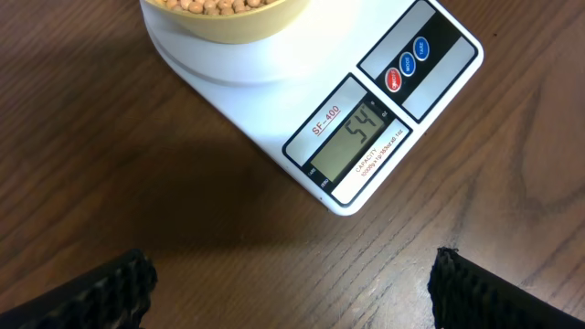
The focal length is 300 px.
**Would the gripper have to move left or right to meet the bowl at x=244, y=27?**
For the bowl at x=244, y=27, it's left.

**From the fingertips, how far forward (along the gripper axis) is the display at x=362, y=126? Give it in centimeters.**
Around 10.8 cm to go.

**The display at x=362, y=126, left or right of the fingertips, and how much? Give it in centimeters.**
It comes to 4.3 cm to the right.

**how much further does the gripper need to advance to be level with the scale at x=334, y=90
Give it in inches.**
Approximately 4.7 in.

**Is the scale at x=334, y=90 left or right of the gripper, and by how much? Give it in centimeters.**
For the scale at x=334, y=90: 2.5 cm to the right.

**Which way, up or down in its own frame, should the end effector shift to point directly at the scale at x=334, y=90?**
To aim directly at the scale at x=334, y=90, the end effector must shift, in its own frame, up.

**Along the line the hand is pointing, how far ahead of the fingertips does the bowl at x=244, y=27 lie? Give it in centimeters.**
Estimated 9.2 cm.

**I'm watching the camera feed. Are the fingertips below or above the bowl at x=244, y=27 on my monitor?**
The fingertips appear below the bowl at x=244, y=27 in the 2D image.

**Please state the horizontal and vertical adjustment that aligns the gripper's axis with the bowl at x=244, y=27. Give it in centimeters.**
To line the gripper up with the bowl at x=244, y=27 in its own frame, it should move 2.5 cm to the left and 6.8 cm up.

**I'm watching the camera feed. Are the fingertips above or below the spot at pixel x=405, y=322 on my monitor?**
The fingertips appear above the spot at pixel x=405, y=322 in the image.

